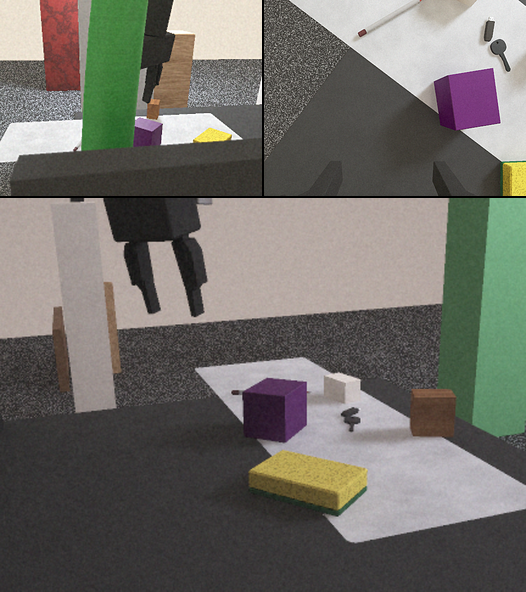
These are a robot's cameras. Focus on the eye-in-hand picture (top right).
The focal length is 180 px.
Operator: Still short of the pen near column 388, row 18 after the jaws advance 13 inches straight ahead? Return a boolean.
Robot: false
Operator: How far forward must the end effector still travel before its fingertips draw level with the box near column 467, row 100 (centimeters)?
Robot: 11.2 centimeters
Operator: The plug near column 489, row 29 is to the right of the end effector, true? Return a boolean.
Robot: true
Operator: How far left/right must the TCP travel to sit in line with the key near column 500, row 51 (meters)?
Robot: 0.187 meters to the right
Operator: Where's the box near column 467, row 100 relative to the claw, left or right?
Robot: right
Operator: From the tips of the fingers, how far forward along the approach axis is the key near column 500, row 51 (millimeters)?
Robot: 190 millimeters
